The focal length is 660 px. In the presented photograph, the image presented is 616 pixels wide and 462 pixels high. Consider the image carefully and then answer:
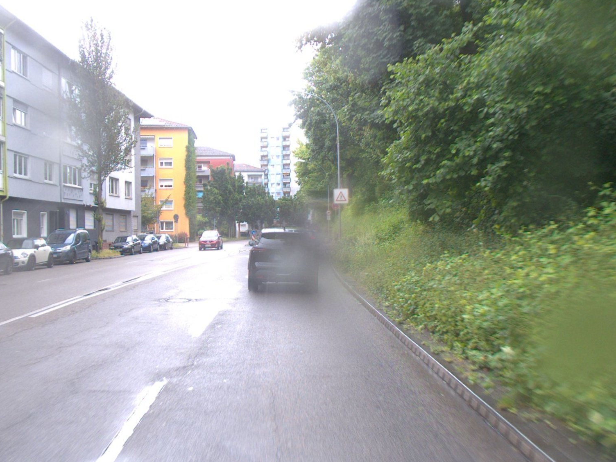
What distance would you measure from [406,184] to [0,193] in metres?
30.0

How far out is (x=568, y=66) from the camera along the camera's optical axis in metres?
8.93

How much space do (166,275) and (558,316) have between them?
1793 centimetres

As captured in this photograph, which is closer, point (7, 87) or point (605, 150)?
point (605, 150)

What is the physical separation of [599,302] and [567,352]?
46 cm

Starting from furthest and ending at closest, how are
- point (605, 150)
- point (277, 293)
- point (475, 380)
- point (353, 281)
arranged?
point (353, 281) > point (277, 293) > point (605, 150) > point (475, 380)

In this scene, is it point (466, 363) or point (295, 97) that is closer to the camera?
point (466, 363)

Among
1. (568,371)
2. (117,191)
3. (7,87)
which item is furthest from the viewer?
(117,191)

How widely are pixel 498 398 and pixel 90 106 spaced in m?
40.4

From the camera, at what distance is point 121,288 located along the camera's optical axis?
17.0m

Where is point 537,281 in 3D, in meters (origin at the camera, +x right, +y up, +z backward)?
(2.32, -0.49, -6.77)

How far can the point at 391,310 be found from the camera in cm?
1201

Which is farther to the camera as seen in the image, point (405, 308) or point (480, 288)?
point (405, 308)

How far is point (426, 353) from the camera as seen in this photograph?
8.19 meters

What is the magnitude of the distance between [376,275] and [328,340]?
5.92 metres

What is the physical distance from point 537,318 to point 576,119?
5.51m

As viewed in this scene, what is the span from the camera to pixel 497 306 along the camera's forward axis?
6142mm

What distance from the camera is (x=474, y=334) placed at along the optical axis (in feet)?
24.5

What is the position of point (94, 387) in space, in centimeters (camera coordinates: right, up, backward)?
(-206, -144, -631)

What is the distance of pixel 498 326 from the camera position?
22.2 feet

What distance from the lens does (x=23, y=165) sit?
1547 inches

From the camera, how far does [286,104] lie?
42223 millimetres

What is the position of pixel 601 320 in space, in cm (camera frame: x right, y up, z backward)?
(224, -65, -512)
